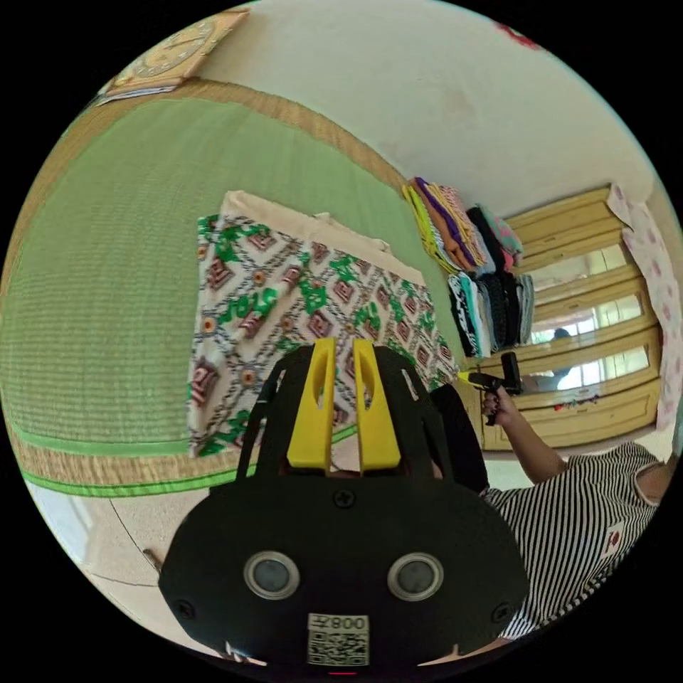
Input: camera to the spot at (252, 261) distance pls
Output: ~28.8 cm
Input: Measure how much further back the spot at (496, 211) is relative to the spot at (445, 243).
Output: ~38.7 cm
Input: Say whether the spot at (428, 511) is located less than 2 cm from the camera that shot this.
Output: no
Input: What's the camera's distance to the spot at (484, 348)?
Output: ~89.6 cm
